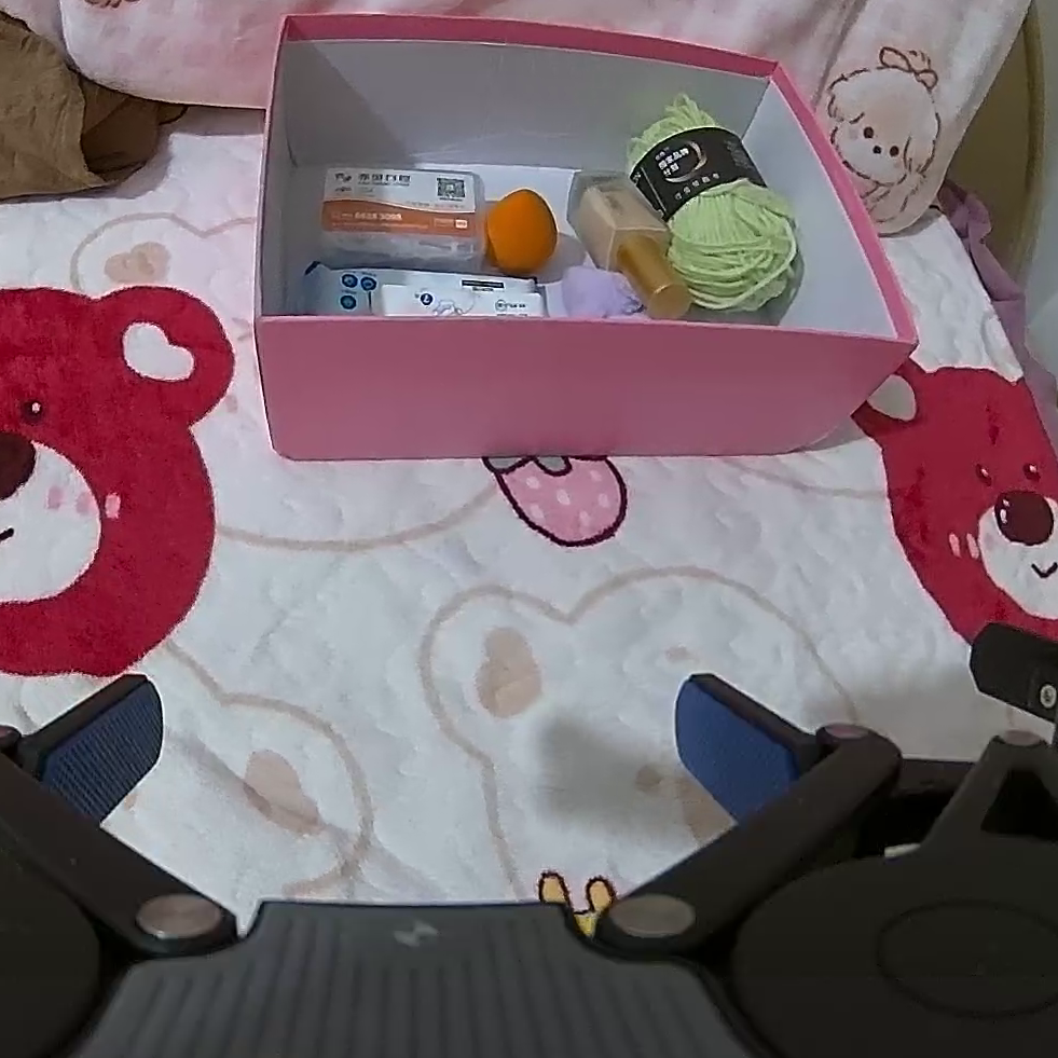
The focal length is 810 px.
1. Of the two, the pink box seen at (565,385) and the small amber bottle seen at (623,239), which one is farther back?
The small amber bottle.
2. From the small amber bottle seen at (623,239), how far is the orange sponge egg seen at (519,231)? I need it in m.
0.054 m.
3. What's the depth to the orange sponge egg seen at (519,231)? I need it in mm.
396 mm.
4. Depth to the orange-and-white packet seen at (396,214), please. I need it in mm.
394 mm.
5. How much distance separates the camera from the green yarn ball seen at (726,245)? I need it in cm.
37.1 cm.
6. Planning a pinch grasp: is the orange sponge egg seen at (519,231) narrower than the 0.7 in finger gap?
Nope.
